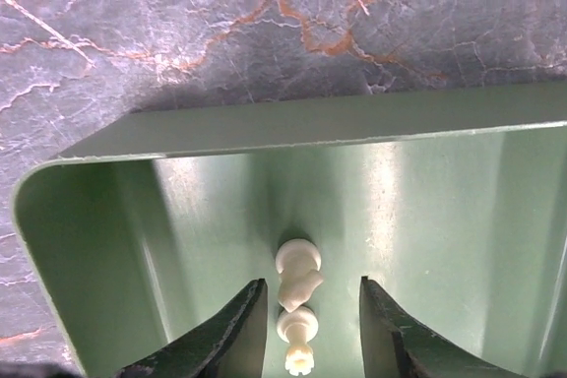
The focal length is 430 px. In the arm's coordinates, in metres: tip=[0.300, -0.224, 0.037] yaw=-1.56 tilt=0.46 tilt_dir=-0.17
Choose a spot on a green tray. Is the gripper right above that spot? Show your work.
Green tray: pixel (521, 201)
Going straight down, the gripper lands at: (312, 290)
Gap right in the image ~ 0.086 m
Gap up in the image ~ 0.022 m
Image right, in the arm's axes = (cos(yaw), sin(yaw)) = (cos(-1.56), sin(-1.56)) = (0.011, -1.000)
Image up, in the arm's axes = (-sin(yaw), cos(yaw)) = (1.000, 0.011)
Move = gap right * image right + gap up * image up = 0.086 * (0.011, -1.000) + 0.022 * (1.000, 0.011) = (0.023, -0.086) m
New position = tip + move = (0.300, -0.224) + (0.023, -0.086) = (0.323, -0.310) m
Length of the move = sqrt(0.023**2 + (-0.086)**2) = 0.089 m
Lined up (within 0.02 m)? 0.089 >= 0.02, so no
